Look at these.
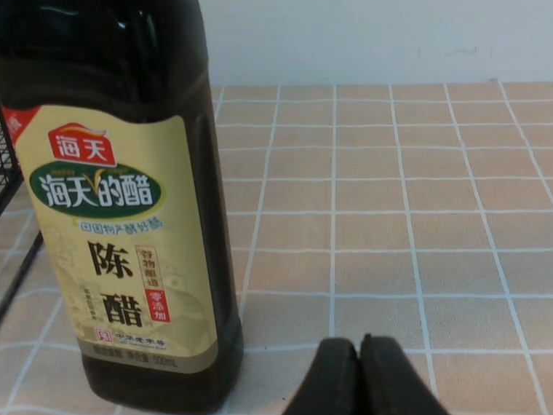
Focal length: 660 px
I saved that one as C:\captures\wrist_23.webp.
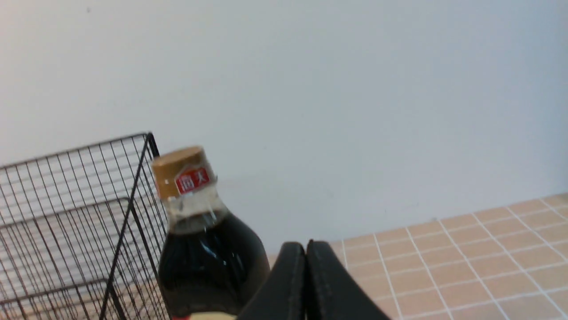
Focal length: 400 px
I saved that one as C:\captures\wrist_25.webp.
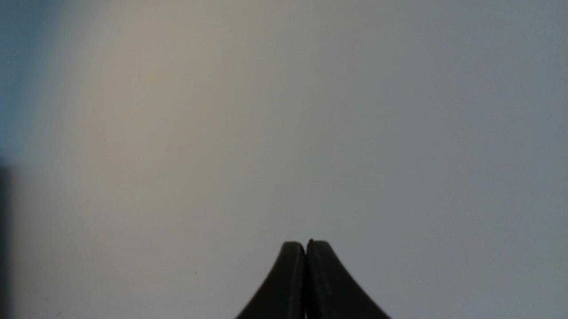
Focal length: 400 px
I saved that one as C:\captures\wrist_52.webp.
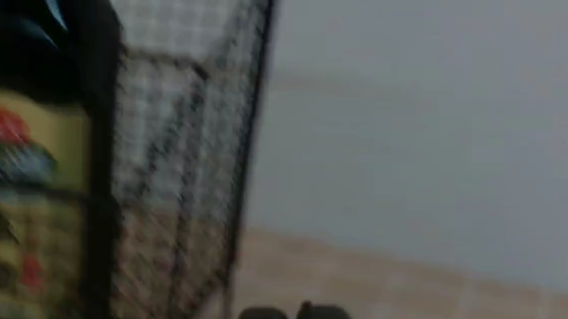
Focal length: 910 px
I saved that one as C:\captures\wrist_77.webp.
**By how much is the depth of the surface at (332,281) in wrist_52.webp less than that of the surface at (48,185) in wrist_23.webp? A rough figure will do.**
15 cm

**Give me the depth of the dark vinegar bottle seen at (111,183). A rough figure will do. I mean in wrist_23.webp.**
23 cm

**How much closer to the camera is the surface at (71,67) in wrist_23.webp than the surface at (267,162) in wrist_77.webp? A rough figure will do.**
45 cm

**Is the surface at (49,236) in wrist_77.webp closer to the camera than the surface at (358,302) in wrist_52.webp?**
nope

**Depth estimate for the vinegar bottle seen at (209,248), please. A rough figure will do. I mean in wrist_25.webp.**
24 cm

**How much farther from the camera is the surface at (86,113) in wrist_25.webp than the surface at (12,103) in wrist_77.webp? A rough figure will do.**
21 cm

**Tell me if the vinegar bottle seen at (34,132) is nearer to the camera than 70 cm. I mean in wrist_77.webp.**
yep

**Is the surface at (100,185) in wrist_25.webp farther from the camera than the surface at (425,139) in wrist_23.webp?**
yep

